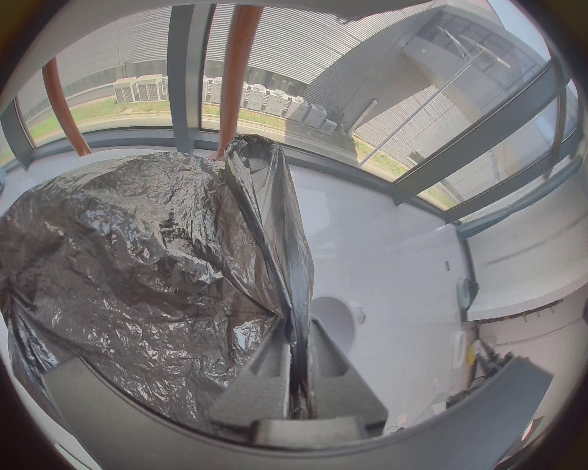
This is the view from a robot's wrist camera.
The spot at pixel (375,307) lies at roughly 75.9 centimetres from the camera.
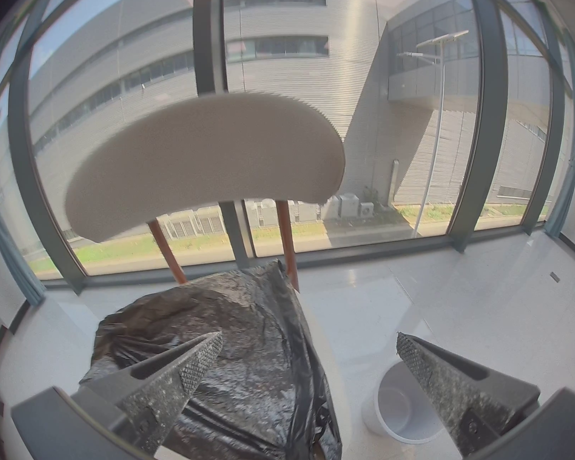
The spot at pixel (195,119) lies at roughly 20.5 centimetres from the camera.
